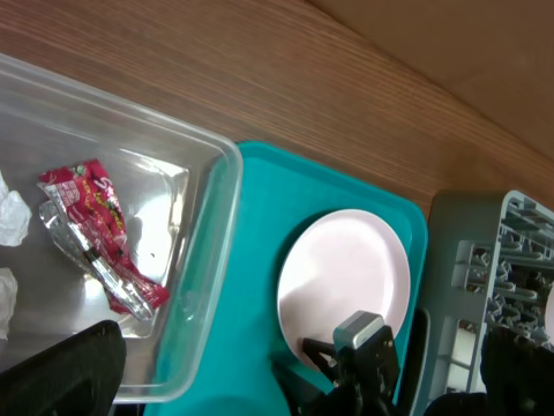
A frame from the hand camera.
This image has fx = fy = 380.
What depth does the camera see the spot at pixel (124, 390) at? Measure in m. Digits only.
0.250
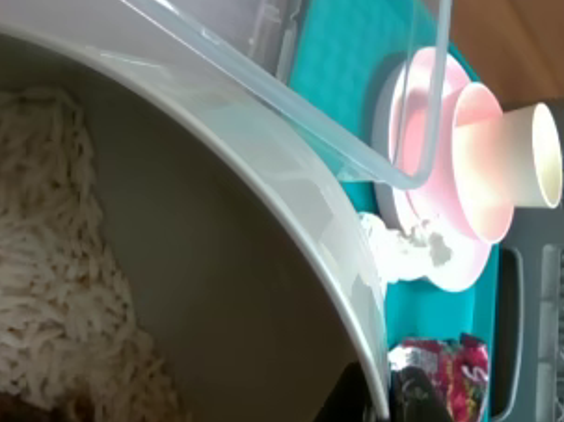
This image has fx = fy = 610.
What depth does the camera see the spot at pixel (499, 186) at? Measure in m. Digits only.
0.417
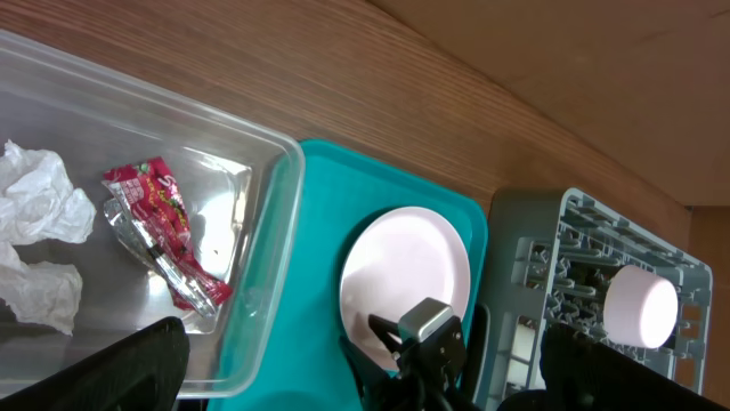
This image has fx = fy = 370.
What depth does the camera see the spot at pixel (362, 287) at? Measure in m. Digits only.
0.422
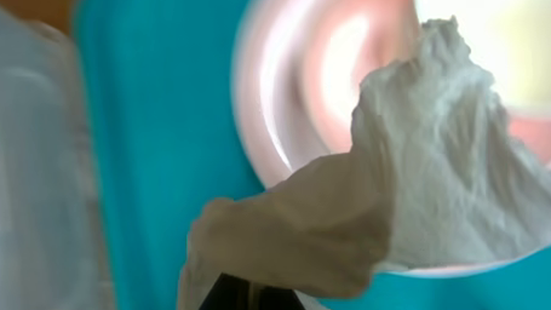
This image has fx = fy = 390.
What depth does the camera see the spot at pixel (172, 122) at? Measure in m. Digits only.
0.217
